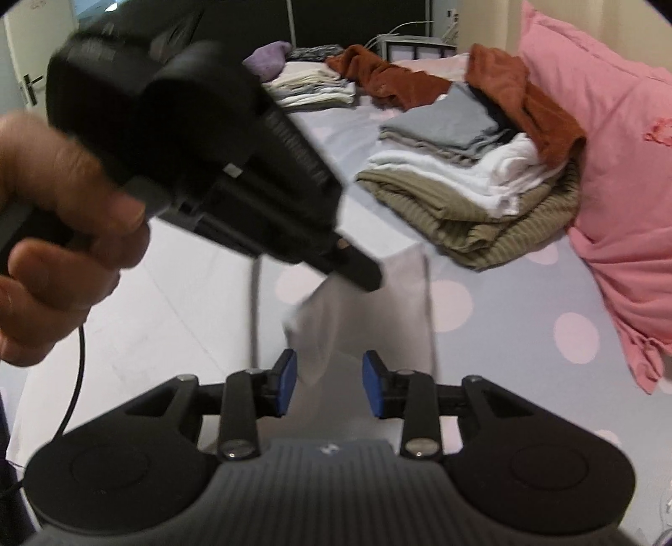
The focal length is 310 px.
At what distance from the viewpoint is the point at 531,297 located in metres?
0.315

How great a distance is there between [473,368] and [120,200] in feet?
0.992

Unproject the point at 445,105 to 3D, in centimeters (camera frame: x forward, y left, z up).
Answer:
(44.5, -19.9, 30.0)

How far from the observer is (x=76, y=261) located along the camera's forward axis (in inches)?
3.17

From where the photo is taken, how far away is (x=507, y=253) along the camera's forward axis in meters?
0.342

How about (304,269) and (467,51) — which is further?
(467,51)

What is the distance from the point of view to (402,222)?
423 mm

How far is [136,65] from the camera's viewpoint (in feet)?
0.243

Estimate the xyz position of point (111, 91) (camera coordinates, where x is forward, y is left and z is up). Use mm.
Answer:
(70, 72, 64)

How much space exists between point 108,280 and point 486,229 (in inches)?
14.28

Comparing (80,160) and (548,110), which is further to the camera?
(548,110)

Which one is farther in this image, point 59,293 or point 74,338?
point 74,338

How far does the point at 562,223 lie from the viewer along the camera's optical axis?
0.355m

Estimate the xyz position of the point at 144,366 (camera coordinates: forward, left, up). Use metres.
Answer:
(0.290, 0.201, -0.092)

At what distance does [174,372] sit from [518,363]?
35.2cm

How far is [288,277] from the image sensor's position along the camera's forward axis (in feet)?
1.220

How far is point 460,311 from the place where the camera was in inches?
12.47

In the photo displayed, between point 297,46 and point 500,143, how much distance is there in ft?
6.708

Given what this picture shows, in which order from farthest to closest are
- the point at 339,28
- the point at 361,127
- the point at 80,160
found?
the point at 339,28 → the point at 361,127 → the point at 80,160

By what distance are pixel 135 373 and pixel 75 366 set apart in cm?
11.2

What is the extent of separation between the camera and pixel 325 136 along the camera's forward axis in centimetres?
63.9

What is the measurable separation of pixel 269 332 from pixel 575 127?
0.499 meters

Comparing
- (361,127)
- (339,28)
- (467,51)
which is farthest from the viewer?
(339,28)
